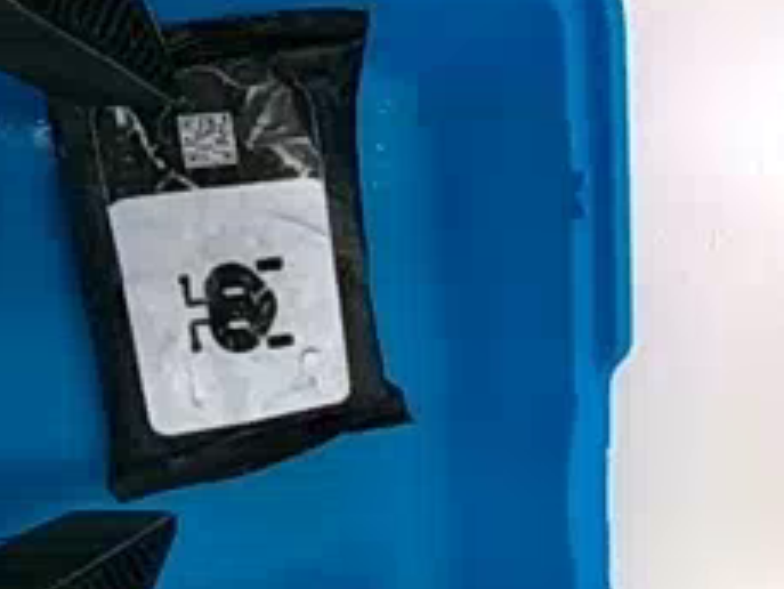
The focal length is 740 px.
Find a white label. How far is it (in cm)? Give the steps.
Position in the image: (224, 251)
Edge pixels: (215, 191), (253, 417)
Size in pixels = sqrt((253 - 215)^2 + (417 - 191)^2) = 229 px
True size ≈ 6.5 cm
Distance from the camera = focal length * true size / size in pixels = 740 * 6.5 / 229 = 21.0 cm
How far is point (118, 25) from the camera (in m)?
0.14
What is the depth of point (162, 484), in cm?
21.3
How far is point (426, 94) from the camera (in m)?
0.25
